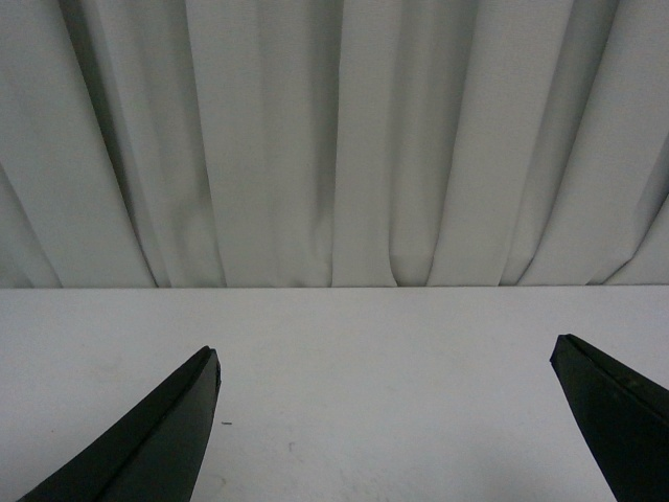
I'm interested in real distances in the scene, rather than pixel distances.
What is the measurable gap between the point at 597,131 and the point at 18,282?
737 mm

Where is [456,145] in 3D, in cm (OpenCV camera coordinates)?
(12.5, -11.3, 42.7)

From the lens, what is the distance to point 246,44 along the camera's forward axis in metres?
0.379

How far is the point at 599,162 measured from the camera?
434 millimetres

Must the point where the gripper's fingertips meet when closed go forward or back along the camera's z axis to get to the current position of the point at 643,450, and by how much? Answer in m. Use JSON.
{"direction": "back", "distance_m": 0.026}

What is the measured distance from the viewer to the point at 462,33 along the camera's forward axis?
15.42 inches

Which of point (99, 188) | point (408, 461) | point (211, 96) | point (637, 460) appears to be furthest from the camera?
point (99, 188)

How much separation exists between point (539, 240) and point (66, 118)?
0.550 metres

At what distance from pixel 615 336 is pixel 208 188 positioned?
50.6 centimetres

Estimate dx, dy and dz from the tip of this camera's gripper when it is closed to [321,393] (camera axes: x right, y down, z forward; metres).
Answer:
(-0.021, 0.115, 0.315)

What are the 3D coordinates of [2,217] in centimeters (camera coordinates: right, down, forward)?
(-40.4, -4.7, 50.1)

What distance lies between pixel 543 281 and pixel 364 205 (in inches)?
10.86

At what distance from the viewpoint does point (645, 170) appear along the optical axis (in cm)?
43.6

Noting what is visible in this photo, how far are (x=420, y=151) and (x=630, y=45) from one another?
0.205 metres

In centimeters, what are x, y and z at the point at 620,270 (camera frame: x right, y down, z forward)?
(37.7, 1.9, 54.5)

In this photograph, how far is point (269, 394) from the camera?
0.414 m

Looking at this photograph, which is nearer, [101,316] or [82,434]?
[82,434]

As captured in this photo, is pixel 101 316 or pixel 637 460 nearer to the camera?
pixel 637 460

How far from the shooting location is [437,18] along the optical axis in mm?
381

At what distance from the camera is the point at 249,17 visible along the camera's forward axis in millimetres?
367

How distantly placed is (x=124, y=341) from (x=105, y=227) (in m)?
0.142

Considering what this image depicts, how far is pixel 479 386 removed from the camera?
422 millimetres

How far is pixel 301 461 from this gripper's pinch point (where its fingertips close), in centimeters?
29.7

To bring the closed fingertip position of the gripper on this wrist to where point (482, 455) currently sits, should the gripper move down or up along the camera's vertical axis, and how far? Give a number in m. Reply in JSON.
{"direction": "down", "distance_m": 0.150}

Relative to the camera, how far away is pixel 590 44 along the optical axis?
39.1 cm

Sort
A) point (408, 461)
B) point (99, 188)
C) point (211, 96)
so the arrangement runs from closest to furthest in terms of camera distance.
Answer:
point (408, 461) < point (211, 96) < point (99, 188)

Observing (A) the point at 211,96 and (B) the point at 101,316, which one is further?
(B) the point at 101,316
